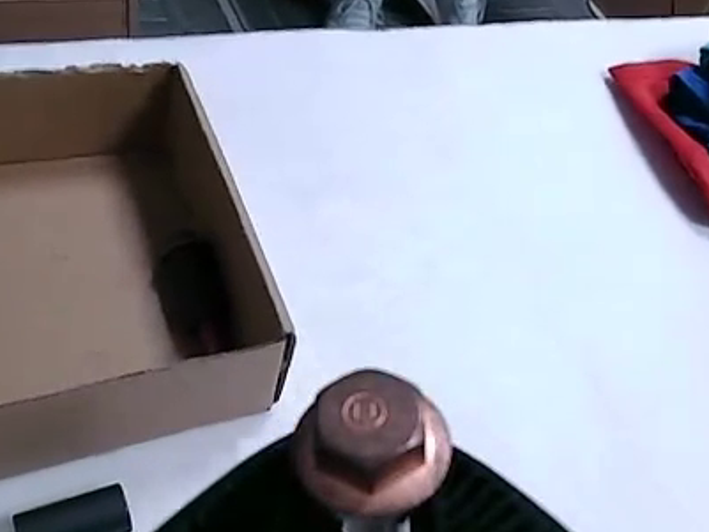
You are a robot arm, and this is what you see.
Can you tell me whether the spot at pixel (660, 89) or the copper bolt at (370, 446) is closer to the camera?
The copper bolt at (370, 446).
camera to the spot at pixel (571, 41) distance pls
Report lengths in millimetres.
544 millimetres.
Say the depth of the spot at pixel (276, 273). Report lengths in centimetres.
37.4 centimetres.
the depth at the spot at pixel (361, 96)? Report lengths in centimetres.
46.5 centimetres.
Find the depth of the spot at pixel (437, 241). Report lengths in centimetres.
40.7 centimetres.
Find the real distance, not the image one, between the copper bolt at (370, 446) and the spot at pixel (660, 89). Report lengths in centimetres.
46.3 centimetres.
